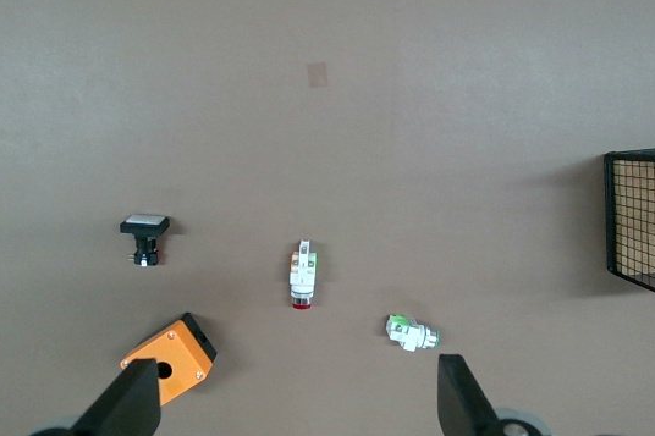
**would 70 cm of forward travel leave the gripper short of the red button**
no

